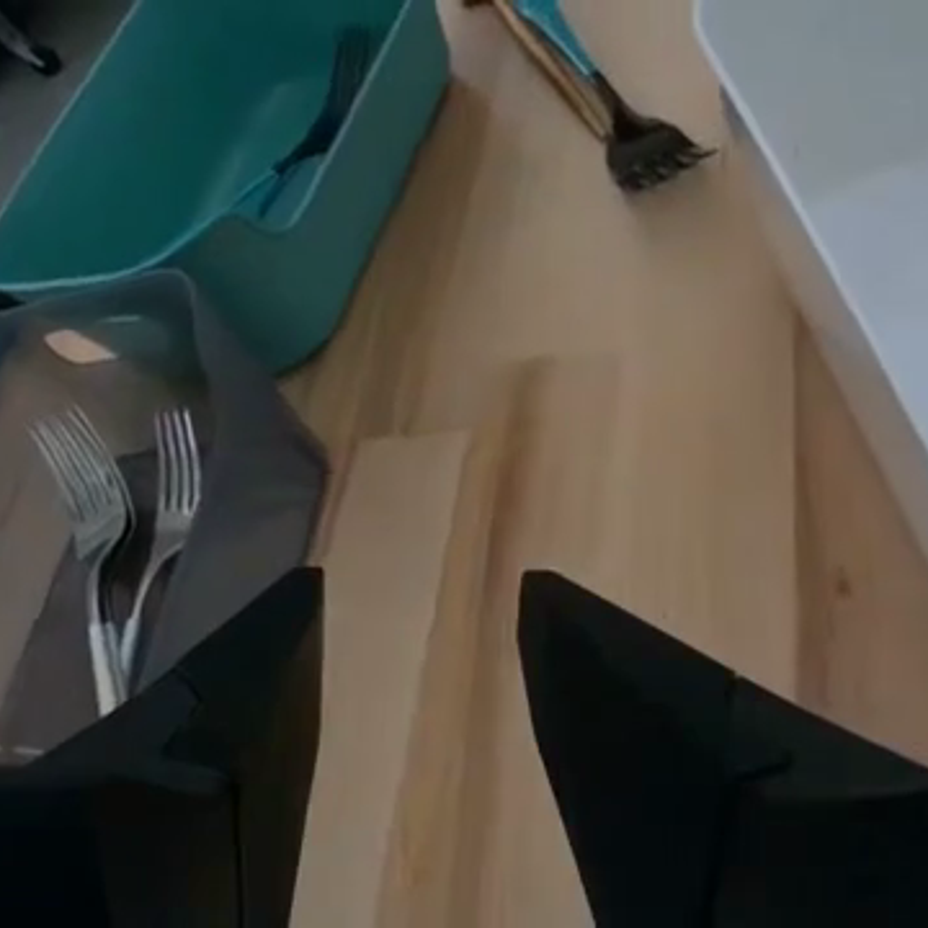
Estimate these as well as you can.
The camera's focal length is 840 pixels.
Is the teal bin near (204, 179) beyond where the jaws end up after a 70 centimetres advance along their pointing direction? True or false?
False.
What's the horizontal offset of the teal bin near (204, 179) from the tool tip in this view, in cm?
Best guess: 8.8 centimetres left.
